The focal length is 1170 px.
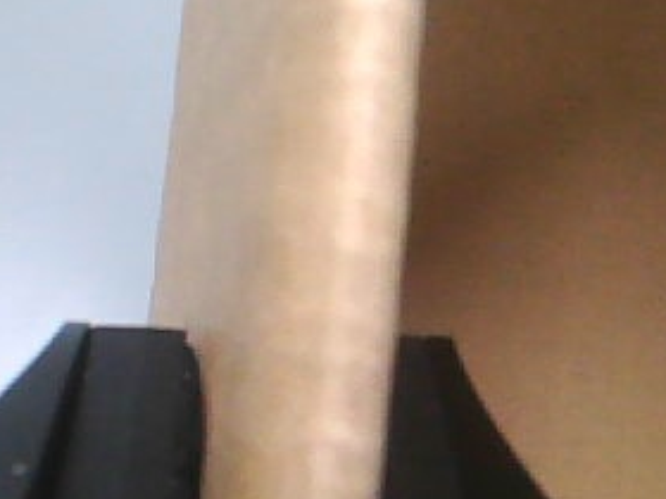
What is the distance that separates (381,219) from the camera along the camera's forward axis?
87mm

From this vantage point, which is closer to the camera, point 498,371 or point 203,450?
point 203,450

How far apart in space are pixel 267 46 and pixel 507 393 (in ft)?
0.80

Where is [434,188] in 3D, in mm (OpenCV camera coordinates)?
(29, -18, 341)

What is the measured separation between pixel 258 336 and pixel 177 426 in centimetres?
1.2

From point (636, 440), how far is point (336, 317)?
0.27 meters

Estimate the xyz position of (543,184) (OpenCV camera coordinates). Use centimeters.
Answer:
(6.0, -1.9, 34.3)

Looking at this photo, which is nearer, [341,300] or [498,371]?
[341,300]

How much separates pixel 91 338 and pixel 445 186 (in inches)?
9.42

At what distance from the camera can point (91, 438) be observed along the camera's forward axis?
0.313ft

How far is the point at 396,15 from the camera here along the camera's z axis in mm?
90

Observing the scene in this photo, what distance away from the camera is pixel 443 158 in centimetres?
34.2

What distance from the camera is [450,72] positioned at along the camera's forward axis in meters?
0.34

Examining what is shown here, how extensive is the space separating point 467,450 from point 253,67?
0.04 metres

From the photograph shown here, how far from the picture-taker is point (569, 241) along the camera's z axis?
34.3cm

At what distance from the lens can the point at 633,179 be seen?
348 mm

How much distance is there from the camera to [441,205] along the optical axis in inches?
13.41

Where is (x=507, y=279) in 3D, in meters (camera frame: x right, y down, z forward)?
(0.049, 0.008, 0.338)

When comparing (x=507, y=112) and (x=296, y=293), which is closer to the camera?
(x=296, y=293)

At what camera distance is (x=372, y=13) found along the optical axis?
0.09m

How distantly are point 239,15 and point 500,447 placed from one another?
0.05 m
